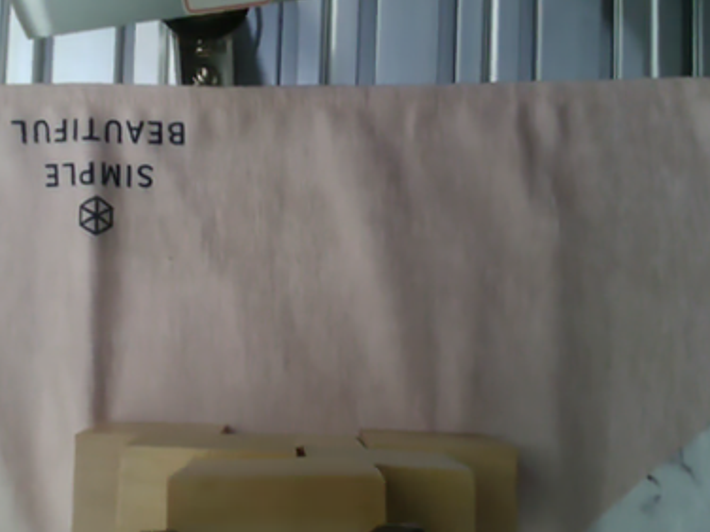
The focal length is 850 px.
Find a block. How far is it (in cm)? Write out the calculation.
Position in the image: (272, 514)
Endpoints: (169, 515), (384, 515)
Size in pixels = 384 - 169 = 215 px
Real size ~ 5.7 cm
Depth = focal length * real size / size in pixels = 850 * 5.7 / 215 = 22.5 cm
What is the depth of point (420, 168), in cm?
41.6
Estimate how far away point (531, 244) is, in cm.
41.4
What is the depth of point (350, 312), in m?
0.412
